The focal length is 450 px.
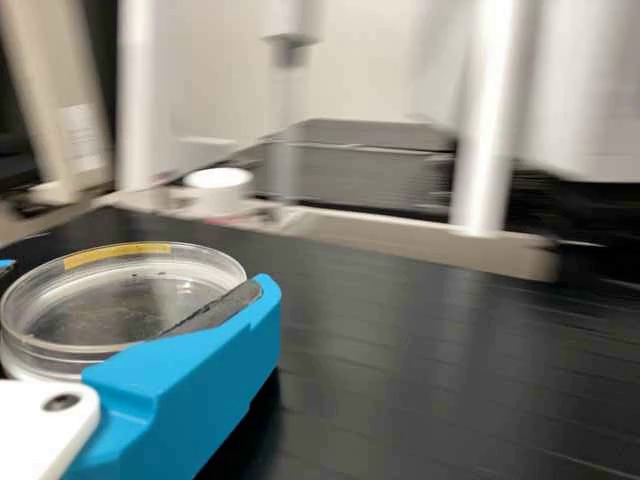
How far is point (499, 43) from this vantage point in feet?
0.828

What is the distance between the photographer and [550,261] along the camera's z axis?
276 millimetres

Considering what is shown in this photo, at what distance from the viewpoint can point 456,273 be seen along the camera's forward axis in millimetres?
264

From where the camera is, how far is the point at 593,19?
230 millimetres

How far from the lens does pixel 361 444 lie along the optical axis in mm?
150

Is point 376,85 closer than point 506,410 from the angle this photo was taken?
No

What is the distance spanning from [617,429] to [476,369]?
51mm

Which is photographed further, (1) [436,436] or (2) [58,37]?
(2) [58,37]

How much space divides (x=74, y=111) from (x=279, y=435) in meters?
0.307

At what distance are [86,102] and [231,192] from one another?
14.5 centimetres

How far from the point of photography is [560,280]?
25.9cm

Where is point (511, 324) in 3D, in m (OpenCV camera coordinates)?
(0.092, 0.041, 0.216)

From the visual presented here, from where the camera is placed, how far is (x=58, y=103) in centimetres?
33.1

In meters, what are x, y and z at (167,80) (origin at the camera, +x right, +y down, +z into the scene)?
(-0.130, -0.136, 0.386)

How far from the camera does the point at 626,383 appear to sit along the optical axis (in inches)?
7.08

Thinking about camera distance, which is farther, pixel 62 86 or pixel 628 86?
pixel 62 86

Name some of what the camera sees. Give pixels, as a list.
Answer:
- petri dish (111, 301)
